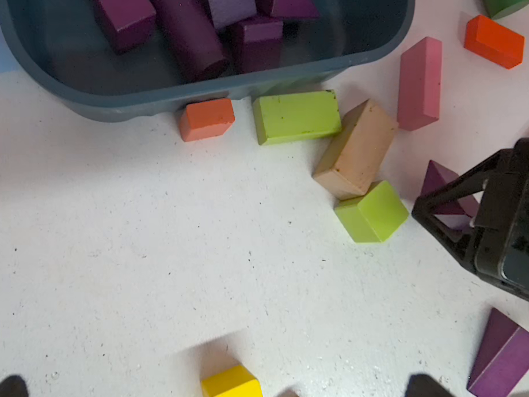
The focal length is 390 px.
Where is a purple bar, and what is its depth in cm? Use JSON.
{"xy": [185, 23], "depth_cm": 24.3}
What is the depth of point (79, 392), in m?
0.222
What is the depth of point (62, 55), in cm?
24.6
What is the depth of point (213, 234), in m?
0.255
